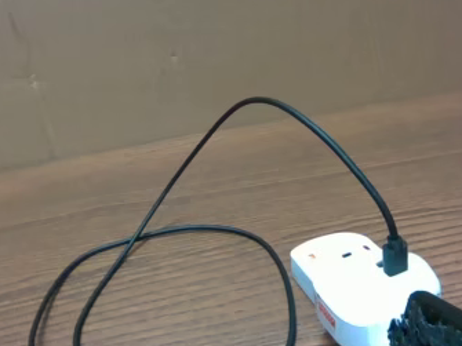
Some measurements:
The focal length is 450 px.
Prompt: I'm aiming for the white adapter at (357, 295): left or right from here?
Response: Right.

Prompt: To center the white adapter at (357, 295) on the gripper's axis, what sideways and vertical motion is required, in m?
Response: Right by 0.100 meters, down by 0.116 meters.

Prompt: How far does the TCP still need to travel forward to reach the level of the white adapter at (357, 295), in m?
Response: 0.131 meters.

